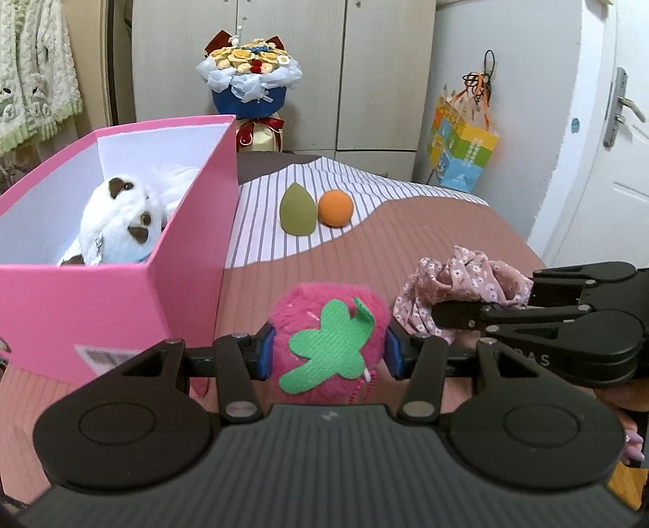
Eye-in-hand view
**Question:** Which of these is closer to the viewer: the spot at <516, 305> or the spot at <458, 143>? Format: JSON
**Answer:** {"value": "spot at <516, 305>"}

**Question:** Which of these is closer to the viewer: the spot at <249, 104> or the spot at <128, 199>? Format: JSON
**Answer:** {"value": "spot at <128, 199>"}

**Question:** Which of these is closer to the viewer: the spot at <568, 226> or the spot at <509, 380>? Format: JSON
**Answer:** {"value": "spot at <509, 380>"}

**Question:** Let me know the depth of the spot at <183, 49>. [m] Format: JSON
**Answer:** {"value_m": 0.715}

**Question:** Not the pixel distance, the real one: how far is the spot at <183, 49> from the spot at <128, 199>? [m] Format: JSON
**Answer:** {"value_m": 0.837}

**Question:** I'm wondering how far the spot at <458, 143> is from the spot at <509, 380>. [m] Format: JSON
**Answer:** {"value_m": 0.764}

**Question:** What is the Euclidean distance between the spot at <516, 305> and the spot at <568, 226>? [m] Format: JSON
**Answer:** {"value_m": 0.694}

